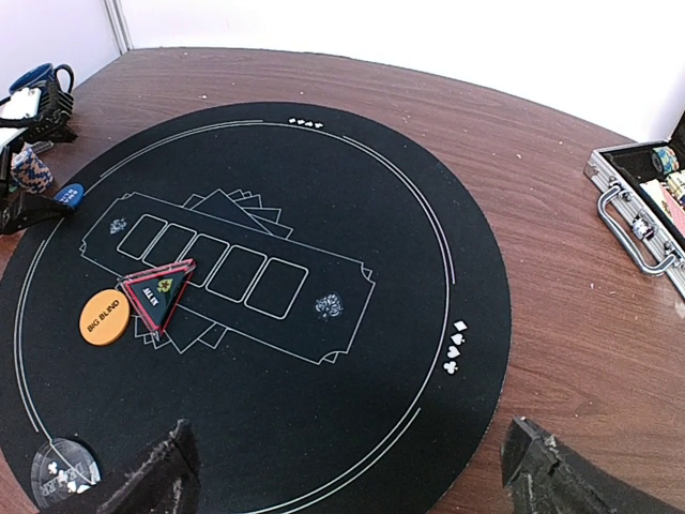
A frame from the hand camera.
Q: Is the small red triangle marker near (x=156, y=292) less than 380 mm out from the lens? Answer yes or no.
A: yes
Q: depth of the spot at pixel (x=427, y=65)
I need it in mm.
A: 500
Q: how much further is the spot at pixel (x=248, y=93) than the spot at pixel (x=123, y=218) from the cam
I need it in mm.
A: 138
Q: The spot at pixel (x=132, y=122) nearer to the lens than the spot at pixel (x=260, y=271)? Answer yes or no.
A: no
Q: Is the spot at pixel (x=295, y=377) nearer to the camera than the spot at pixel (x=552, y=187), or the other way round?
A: spot at pixel (x=295, y=377)
